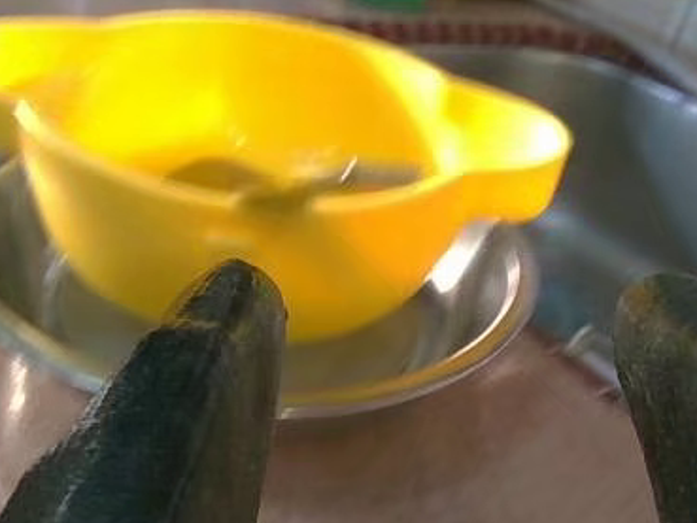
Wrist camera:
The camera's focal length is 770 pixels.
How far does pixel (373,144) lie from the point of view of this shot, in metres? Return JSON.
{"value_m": 0.231}
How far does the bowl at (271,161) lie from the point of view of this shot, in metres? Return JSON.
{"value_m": 0.240}
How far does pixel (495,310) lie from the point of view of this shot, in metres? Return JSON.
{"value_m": 0.182}
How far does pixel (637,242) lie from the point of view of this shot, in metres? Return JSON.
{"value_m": 0.565}
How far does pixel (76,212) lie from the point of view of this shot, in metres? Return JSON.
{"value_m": 0.160}
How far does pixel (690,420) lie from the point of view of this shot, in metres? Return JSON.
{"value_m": 0.077}
